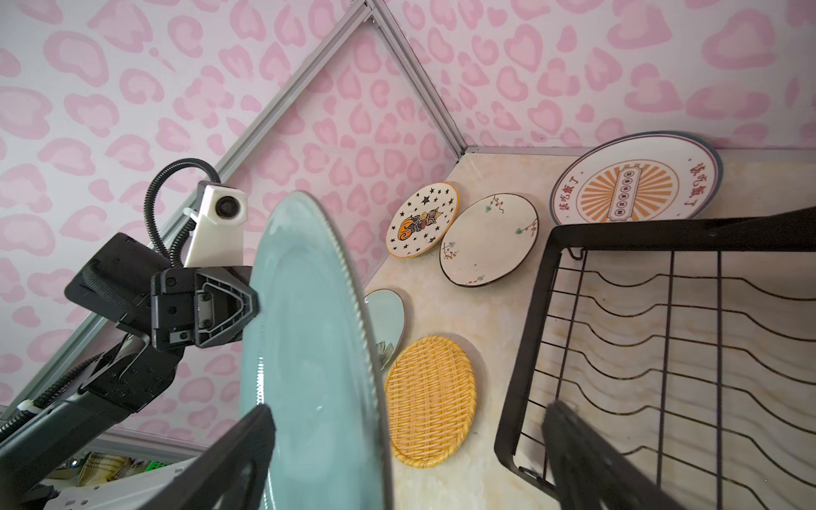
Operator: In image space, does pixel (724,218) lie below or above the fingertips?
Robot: Above.
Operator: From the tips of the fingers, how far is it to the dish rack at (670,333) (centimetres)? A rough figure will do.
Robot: ~35 centimetres.
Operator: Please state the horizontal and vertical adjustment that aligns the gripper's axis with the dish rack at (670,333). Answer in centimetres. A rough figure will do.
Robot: Right: 28 centimetres, down: 12 centimetres.
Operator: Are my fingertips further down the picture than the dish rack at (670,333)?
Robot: Yes.
